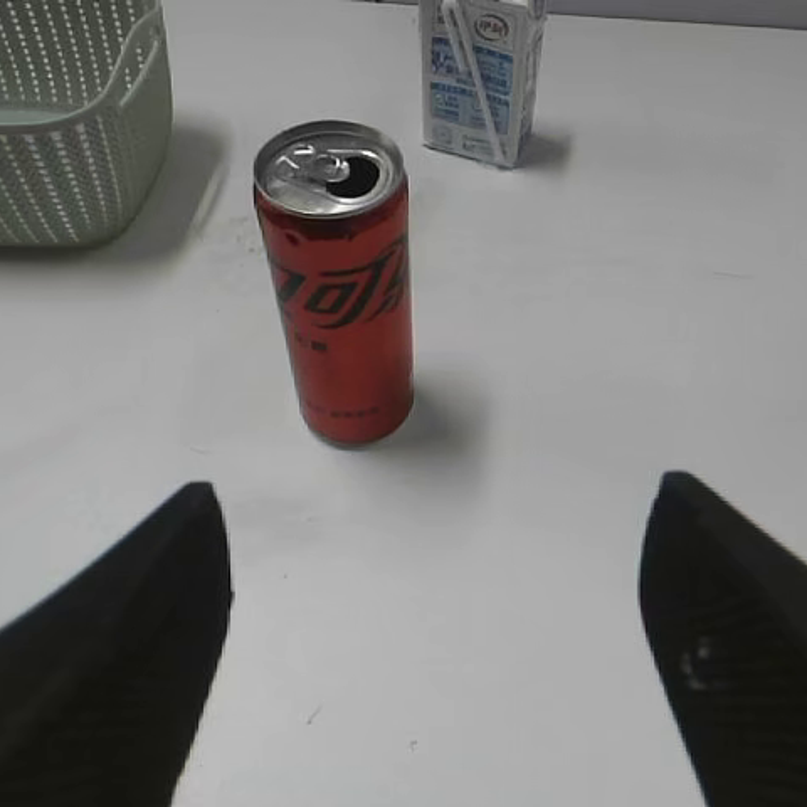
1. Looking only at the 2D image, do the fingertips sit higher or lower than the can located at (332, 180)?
Lower.
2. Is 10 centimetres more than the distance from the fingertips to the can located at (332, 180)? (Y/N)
N.
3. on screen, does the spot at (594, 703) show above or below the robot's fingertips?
Below.
